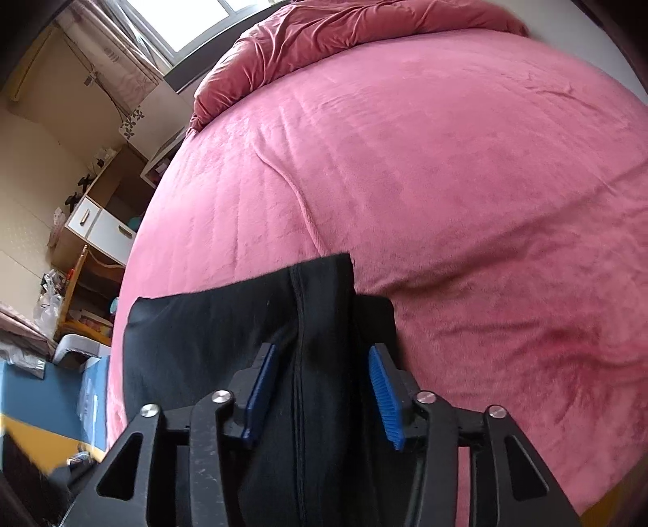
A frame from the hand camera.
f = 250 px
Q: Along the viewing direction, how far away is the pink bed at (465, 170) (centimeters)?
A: 20.1 centimeters.
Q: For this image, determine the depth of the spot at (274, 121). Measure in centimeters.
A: 44.8 centimeters.
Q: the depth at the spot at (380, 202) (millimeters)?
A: 224 millimeters.
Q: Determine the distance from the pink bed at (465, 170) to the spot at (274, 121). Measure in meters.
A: 0.419 meters.
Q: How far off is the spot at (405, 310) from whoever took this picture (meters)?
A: 0.172 meters.
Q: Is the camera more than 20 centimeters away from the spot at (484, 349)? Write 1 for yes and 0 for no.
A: 0
